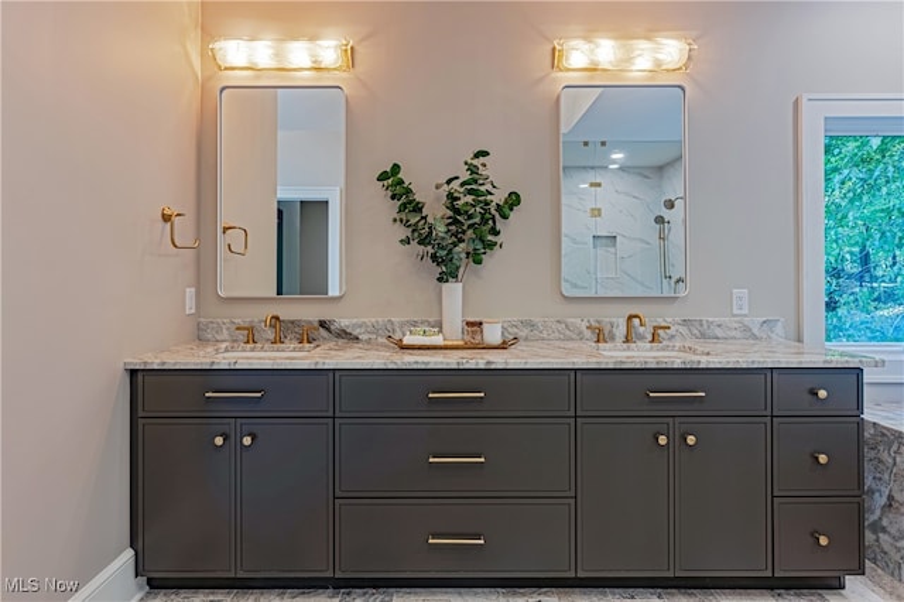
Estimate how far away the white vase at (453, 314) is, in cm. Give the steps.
Opposite edges: (452, 282), (452, 340)
Real size ≈ 25.1 cm
Size in pixels = 340 - 282 = 58 px
Focal length ≈ 550 px
Distance = focal length * real size / size in pixels = 550 * 25.1 / 58 = 238.0 cm
